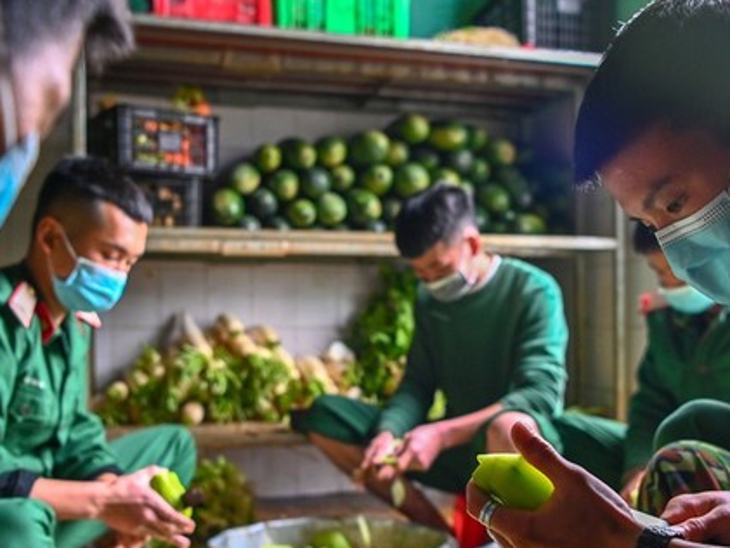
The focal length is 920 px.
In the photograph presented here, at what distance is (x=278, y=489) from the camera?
4836 mm

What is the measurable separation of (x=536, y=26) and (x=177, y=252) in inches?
80.3

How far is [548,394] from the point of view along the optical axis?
3.23m

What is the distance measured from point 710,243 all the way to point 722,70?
256mm

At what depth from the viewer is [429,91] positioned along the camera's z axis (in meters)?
4.80

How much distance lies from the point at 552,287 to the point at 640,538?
2.39 metres

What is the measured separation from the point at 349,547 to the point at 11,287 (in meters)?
1.38

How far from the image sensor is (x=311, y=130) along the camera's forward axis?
16.1 ft

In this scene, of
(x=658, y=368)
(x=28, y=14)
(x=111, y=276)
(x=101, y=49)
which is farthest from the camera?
(x=658, y=368)

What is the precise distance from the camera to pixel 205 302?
188 inches

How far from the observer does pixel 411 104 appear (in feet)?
16.4

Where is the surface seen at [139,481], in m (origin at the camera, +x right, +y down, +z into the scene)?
(-0.53, 0.49, 2.21)

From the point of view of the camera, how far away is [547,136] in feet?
16.2

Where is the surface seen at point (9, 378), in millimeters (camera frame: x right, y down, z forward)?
(-859, 257, 2294)

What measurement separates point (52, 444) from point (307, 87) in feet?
9.00

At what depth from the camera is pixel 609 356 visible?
4.36 m

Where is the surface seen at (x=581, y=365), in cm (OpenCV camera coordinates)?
(111, 47, 465)

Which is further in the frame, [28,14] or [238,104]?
[238,104]

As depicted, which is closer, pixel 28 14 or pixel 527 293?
pixel 28 14

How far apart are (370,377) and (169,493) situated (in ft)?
7.83

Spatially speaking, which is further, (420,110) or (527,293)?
(420,110)

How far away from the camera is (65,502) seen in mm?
2199

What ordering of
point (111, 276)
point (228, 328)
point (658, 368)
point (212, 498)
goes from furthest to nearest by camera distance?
point (228, 328) → point (212, 498) → point (658, 368) → point (111, 276)
